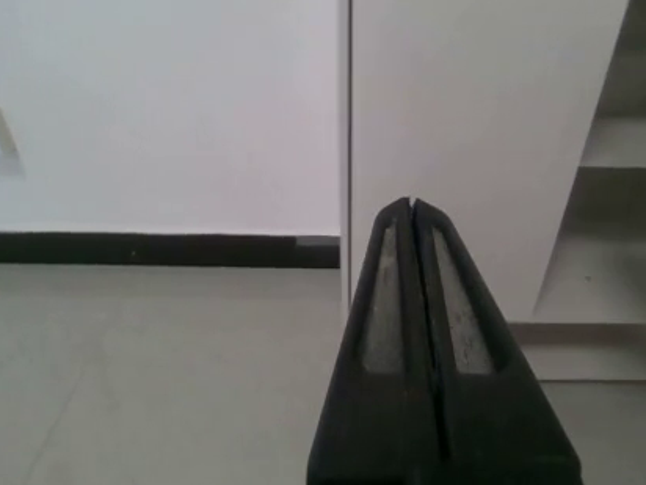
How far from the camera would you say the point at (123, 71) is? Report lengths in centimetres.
Approximately 61.1 centimetres

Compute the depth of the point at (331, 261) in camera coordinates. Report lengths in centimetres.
Approximately 74.6 centimetres

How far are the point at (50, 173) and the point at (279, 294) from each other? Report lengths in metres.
Approximately 0.338 metres

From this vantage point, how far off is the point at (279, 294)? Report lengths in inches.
Approximately 28.1 inches

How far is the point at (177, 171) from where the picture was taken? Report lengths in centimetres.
Approximately 68.2 centimetres

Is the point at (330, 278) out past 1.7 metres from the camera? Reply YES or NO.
NO

